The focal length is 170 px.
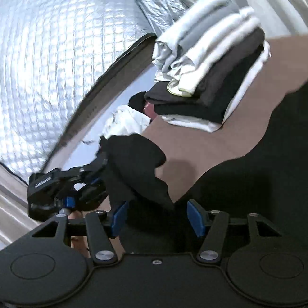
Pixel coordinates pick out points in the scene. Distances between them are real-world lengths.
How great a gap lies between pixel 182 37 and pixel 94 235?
39.1 centimetres

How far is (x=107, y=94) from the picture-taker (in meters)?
0.993

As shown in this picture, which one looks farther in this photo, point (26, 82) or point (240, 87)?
point (26, 82)

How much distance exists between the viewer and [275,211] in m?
0.175

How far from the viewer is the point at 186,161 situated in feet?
1.353

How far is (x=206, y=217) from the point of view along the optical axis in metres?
0.095

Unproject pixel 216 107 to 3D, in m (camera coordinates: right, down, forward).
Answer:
(0.132, -0.102, 0.353)

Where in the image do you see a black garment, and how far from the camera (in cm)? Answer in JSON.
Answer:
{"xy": [289, 171], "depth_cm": 18.9}

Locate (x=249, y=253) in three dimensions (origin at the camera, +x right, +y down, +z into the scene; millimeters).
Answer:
(36, 37, 51)

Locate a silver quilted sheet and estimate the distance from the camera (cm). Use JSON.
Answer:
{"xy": [28, 78], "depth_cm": 78.7}

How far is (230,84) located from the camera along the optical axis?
35.4 centimetres

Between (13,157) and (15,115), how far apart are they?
0.277 metres

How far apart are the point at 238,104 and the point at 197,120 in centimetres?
11.2

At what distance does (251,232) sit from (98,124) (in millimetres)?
1052

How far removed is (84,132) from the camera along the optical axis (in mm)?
1018

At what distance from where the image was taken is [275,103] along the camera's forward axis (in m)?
0.294

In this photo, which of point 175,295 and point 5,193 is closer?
point 175,295

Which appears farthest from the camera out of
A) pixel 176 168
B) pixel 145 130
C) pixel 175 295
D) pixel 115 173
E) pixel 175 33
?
pixel 145 130

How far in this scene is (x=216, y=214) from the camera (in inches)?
3.67
